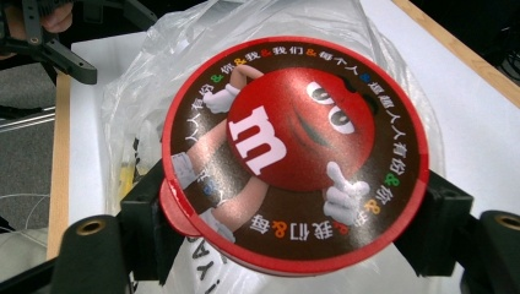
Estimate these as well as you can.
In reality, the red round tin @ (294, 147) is 6.8 cm wide.
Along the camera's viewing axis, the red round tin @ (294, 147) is 7.0 cm out.
